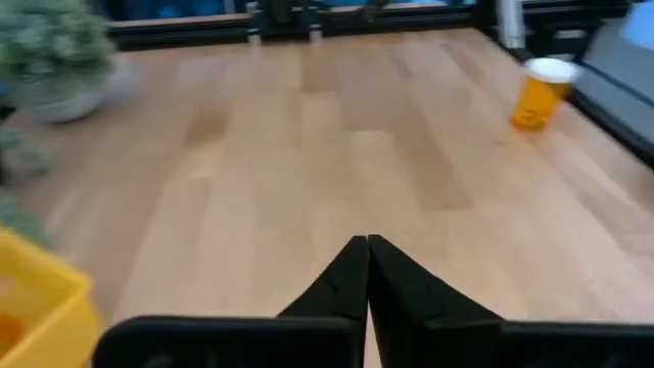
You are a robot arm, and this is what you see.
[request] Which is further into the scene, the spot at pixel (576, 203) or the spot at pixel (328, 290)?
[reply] the spot at pixel (576, 203)
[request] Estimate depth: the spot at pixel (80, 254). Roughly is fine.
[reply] 263 mm
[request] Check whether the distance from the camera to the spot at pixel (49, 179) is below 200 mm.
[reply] no
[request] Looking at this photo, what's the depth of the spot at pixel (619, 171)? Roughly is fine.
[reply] 318 mm
